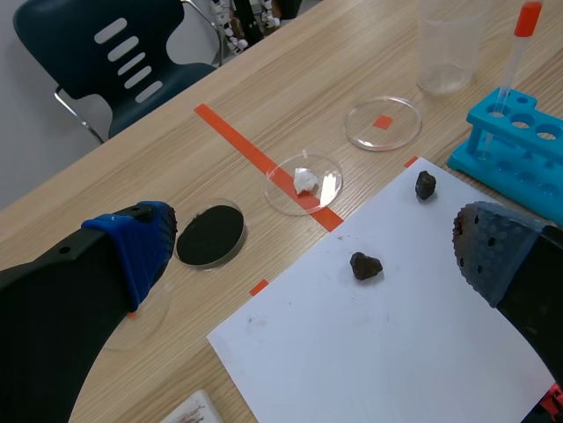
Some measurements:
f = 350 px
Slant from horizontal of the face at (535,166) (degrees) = 2 degrees
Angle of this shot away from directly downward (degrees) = 38 degrees
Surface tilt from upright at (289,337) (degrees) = 90 degrees
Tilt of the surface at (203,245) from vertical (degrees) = 87 degrees
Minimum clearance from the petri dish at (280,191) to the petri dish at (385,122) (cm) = 3.4 cm
